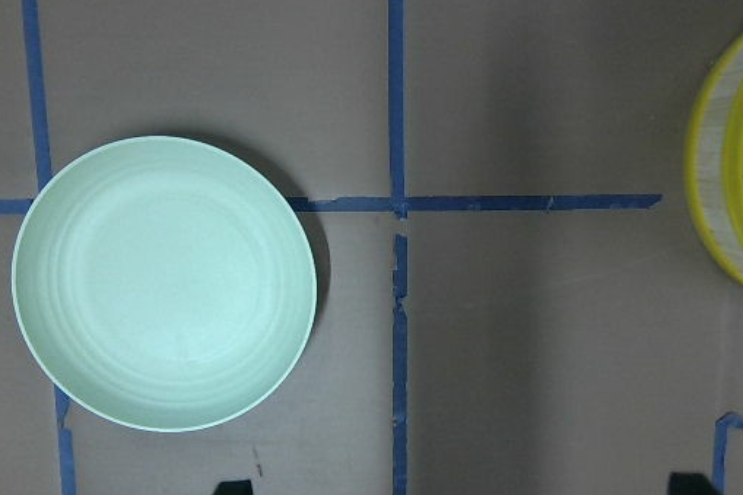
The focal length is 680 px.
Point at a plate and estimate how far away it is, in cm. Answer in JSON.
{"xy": [164, 272], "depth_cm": 46.9}
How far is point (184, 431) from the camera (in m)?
0.492
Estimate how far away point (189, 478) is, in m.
0.498
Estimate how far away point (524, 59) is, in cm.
46.1
